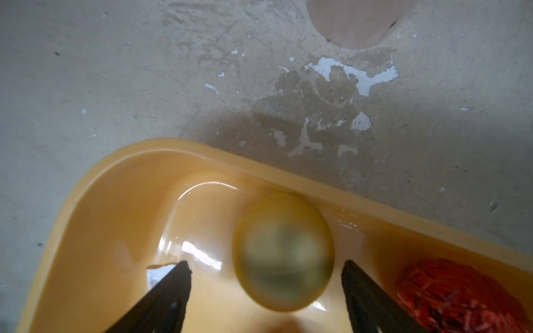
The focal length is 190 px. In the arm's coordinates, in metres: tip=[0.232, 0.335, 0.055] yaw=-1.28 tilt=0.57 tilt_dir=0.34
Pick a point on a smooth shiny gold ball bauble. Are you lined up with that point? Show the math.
Smooth shiny gold ball bauble: pixel (283, 250)
Spot straight below the gripper: (266, 272)
Offset right in the image ≈ 0.009 m
Offset up in the image ≈ 0.012 m
Image right, in the arm's axes = (cos(yaw), sin(yaw)) = (cos(-1.28), sin(-1.28)) = (0.287, -0.958)
Image up, in the arm's axes = (-sin(yaw), cos(yaw)) = (0.958, 0.287)
Move = offset right × image right + offset up × image up = 0.009 × (0.287, -0.958) + 0.012 × (0.958, 0.287) = (0.014, -0.005) m
Goal = tip + move = (0.232, 0.335) + (0.014, -0.005) = (0.246, 0.330) m
Distance to move = √(0.014² + (-0.005)²) = 0.015 m
Lined up (within 0.02 m)? 0.015 < 0.02, so yes
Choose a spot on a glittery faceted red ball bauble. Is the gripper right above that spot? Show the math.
Glittery faceted red ball bauble: pixel (449, 294)
Spot straight below the gripper: (266, 272)
Offset right in the image ≈ 0.092 m
Offset up in the image ≈ -0.009 m
Image right, in the arm's axes = (cos(yaw), sin(yaw)) = (cos(-1.28), sin(-1.28)) = (0.287, -0.958)
Image up, in the arm's axes = (-sin(yaw), cos(yaw)) = (0.958, 0.287)
Move = offset right × image right + offset up × image up = 0.092 × (0.287, -0.958) + (-0.009) × (0.958, 0.287) = (0.018, -0.091) m
Goal = tip + move = (0.232, 0.335) + (0.018, -0.091) = (0.250, 0.244) m
Distance to move = √(0.018² + (-0.091)²) = 0.093 m
Lined up (within 0.02 m)? 0.093 ≥ 0.02, so no
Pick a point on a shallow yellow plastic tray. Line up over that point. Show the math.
Shallow yellow plastic tray: pixel (86, 187)
Spot straight below the gripper: (266, 272)
Offset right in the image ≈ -0.076 m
Offset up in the image ≈ 0.040 m
Image right, in the arm's axes = (cos(yaw), sin(yaw)) = (cos(-1.28), sin(-1.28)) = (0.287, -0.958)
Image up, in the arm's axes = (-sin(yaw), cos(yaw)) = (0.958, 0.287)
Move = offset right × image right + offset up × image up = -0.076 × (0.287, -0.958) + 0.040 × (0.958, 0.287) = (0.017, 0.084) m
Goal = tip + move = (0.232, 0.335) + (0.017, 0.084) = (0.249, 0.419) m
Distance to move = √(0.017² + 0.084²) = 0.086 m
Lined up before the move (within 0.02 m)? 0.086 ≥ 0.02, so no
